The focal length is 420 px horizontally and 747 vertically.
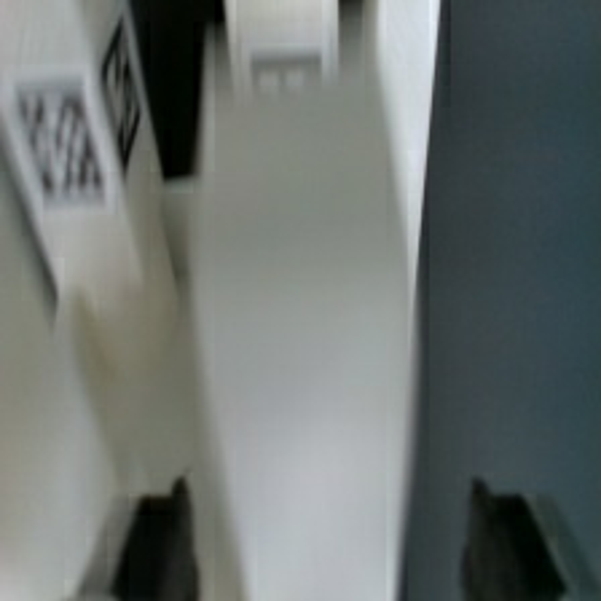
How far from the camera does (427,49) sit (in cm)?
13.9

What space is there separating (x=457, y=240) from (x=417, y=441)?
0.196 ft

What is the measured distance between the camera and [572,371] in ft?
0.67

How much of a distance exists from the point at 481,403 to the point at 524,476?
1.41 inches

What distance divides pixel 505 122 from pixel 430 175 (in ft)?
0.11

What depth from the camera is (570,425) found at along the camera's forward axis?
0.21m

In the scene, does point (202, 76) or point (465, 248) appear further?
point (465, 248)

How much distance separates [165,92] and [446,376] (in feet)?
0.47

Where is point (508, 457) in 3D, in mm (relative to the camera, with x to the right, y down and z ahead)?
(102, 46, 213)

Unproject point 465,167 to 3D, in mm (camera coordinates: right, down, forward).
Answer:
(68, -31, 180)

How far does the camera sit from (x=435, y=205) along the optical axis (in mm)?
183

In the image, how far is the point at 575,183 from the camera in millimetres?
184

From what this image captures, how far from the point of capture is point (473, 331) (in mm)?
197

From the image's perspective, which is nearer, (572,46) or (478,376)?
(572,46)

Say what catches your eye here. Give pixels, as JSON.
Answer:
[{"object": "tag", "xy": [68, 135]}, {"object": "chair", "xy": [296, 323]}]

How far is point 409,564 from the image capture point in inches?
8.91

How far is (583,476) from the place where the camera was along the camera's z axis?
218mm
